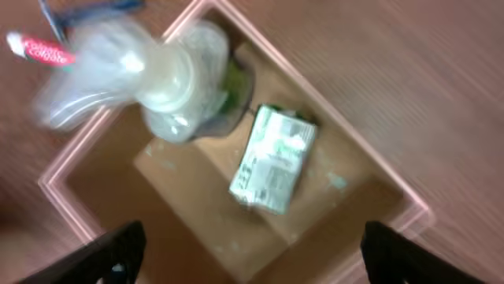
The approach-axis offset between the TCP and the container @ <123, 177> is 15.0 centimeters.
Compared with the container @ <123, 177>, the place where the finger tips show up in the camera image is lower.
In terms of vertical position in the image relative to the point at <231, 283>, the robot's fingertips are further up.
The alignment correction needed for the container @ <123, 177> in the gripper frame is 13.1 centimeters to the left and 7.1 centimeters down.
